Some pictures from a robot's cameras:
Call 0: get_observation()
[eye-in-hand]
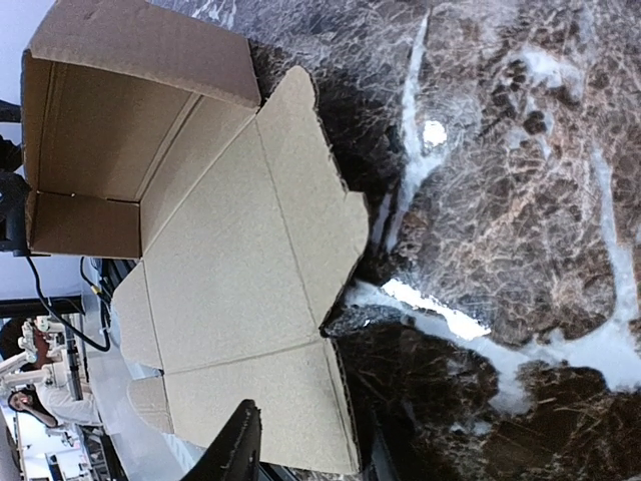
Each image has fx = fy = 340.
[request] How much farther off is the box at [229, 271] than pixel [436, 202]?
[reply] around 6.4 centimetres
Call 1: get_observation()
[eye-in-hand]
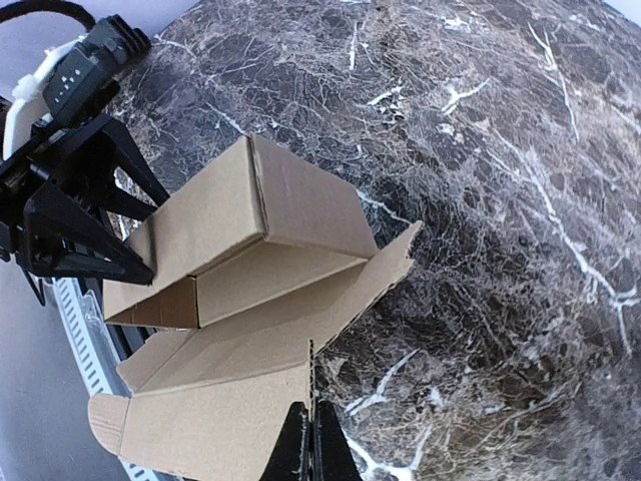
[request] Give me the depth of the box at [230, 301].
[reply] around 24.8 centimetres
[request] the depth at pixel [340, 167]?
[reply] around 30.0 centimetres
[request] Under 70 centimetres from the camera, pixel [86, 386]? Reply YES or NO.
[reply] YES
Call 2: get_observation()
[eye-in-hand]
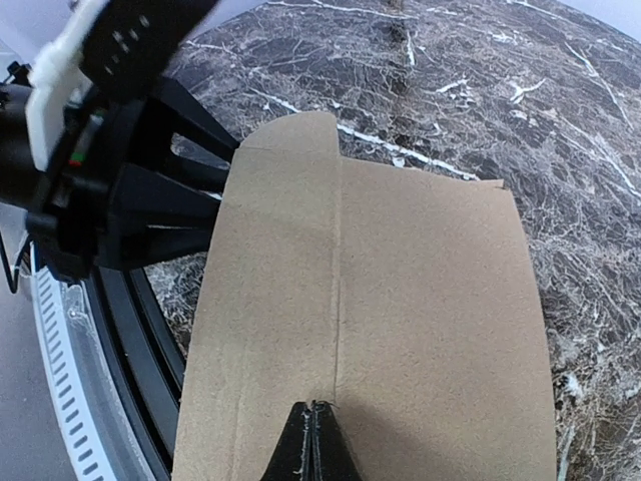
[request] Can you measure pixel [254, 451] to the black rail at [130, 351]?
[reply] around 15.6 centimetres
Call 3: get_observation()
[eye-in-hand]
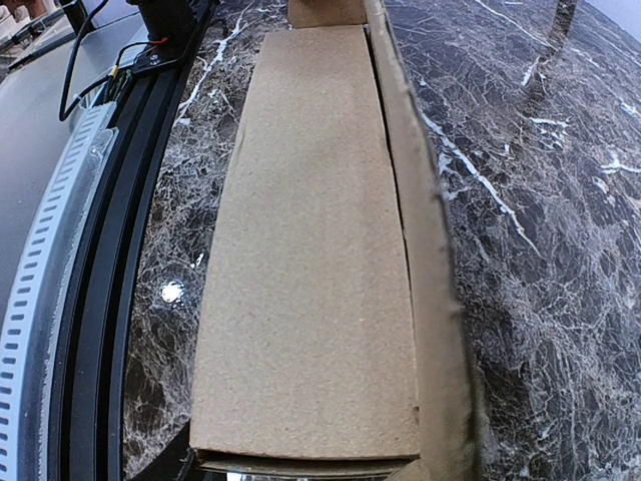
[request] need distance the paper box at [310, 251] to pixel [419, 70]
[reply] around 26.5 centimetres
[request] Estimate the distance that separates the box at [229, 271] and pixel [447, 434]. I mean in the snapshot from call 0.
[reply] around 10.8 centimetres
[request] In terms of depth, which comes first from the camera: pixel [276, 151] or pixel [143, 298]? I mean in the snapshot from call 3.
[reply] pixel [276, 151]
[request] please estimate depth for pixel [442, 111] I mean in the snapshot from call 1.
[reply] around 28.9 centimetres
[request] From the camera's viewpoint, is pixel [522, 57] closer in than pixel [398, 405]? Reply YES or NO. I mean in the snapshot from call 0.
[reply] YES
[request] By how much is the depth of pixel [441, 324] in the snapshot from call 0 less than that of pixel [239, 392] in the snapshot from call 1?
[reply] 6.3 centimetres
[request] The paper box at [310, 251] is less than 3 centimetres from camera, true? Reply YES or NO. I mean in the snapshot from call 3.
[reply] NO
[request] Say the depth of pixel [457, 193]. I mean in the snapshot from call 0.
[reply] around 8.0 centimetres
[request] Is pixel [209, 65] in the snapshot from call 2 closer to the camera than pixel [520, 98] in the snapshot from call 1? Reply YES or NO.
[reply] NO
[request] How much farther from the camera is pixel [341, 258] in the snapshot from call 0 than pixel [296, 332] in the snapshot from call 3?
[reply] 3.0 centimetres
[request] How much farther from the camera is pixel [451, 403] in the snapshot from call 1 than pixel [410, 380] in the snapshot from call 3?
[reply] 15.3 centimetres
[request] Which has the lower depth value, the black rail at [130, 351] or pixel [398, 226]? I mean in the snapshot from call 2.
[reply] pixel [398, 226]
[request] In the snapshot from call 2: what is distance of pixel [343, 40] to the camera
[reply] around 36.9 centimetres
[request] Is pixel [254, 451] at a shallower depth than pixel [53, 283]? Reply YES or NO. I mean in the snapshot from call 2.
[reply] YES
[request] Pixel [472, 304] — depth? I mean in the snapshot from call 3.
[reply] around 16.3 centimetres
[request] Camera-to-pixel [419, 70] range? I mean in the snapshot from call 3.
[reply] around 27.4 centimetres
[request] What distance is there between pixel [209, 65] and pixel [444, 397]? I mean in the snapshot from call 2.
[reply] around 45.8 centimetres
